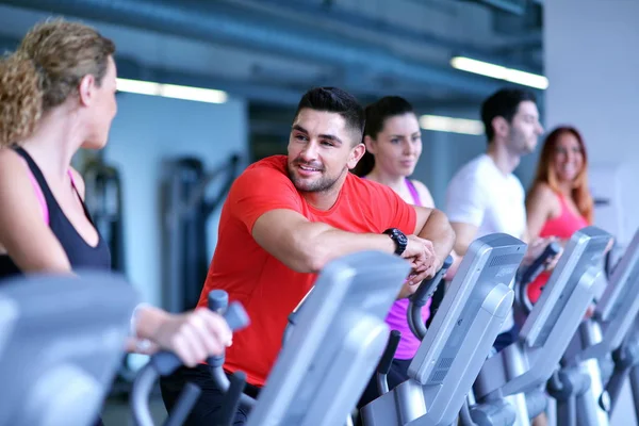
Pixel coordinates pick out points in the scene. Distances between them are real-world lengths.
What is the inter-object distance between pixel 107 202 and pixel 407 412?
6542 millimetres

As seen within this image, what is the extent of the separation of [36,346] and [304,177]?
1.46 metres

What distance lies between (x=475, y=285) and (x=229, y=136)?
8541 mm

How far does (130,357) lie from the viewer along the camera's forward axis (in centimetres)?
828

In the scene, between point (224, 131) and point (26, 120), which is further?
point (224, 131)

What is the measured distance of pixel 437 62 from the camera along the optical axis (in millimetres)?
12859

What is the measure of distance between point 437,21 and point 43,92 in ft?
33.6

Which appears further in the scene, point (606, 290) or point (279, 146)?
point (279, 146)

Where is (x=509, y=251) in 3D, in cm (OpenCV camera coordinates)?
(46, 9, 223)

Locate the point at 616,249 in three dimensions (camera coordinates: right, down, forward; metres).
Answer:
(1.30, 0.16, 4.05)

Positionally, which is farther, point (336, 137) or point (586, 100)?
point (586, 100)

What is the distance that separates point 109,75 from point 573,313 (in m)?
1.56

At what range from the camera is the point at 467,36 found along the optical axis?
12.1 m

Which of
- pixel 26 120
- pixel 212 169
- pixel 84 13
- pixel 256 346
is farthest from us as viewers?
pixel 212 169

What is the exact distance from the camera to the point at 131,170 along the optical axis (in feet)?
30.7

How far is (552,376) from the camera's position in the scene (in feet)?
10.5

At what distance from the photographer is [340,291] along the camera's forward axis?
1391 mm

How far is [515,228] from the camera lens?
370 centimetres

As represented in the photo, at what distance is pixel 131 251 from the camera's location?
369 inches

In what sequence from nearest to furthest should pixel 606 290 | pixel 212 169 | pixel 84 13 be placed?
1. pixel 606 290
2. pixel 84 13
3. pixel 212 169

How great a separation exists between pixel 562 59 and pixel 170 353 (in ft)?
13.3

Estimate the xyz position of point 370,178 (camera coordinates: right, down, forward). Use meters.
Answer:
(0.19, -0.13, 3.42)

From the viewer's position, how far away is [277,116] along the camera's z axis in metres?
13.3
